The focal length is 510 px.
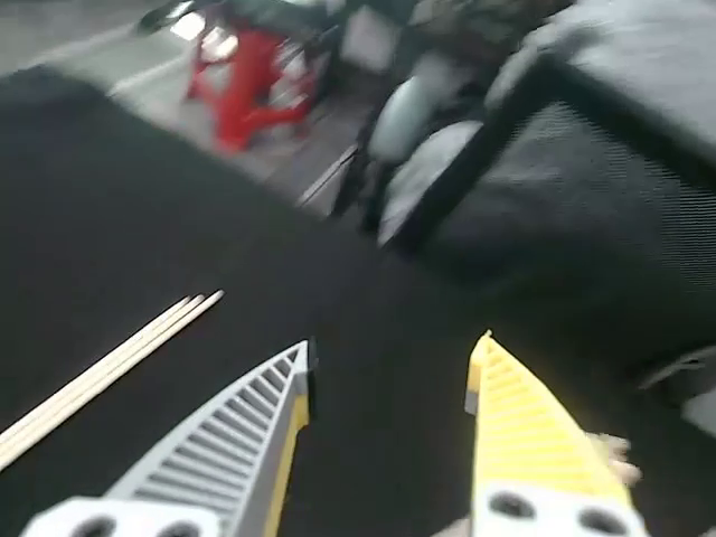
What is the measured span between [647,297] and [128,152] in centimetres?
55.3

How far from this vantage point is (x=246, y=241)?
0.44 m

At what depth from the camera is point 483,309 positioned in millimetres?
476

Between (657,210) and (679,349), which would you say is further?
(679,349)

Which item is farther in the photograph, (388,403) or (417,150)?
(417,150)

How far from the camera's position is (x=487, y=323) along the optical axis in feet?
1.53

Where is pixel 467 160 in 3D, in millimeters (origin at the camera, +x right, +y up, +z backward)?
(124, 104, -520)

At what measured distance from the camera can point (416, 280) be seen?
0.47 m

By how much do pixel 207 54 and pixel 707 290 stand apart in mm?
1476

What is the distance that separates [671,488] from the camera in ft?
1.36

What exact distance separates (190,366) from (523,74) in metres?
0.34

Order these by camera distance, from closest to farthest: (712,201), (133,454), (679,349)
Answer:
(133,454) < (712,201) < (679,349)

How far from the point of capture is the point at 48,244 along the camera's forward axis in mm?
380

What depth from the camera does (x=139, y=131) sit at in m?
0.48

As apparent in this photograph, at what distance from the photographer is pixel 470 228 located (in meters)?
0.59

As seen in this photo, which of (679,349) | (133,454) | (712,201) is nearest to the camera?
(133,454)

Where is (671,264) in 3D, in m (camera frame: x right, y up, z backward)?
(0.324, -0.002, -0.507)

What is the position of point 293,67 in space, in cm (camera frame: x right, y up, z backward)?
(-17.5, 65.3, -170.7)

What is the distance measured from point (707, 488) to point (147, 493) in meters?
0.51

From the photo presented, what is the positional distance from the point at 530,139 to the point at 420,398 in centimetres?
25.3

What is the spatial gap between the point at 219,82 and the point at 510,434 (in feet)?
5.48

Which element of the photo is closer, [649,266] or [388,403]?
[388,403]

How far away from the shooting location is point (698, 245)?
0.47 metres
